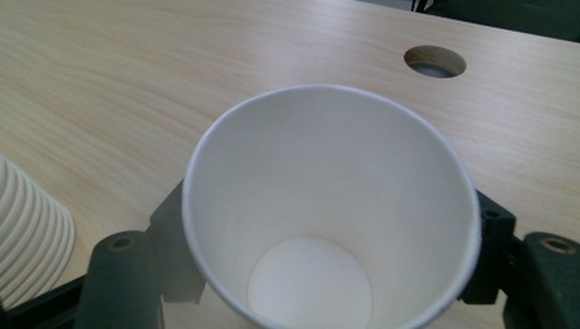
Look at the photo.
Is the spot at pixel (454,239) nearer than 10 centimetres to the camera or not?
yep

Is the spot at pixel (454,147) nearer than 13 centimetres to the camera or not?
nope

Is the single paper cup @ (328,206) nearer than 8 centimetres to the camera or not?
nope

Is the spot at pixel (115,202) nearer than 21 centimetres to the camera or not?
yep

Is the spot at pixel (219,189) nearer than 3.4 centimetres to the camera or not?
nope

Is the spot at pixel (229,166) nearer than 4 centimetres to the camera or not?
nope

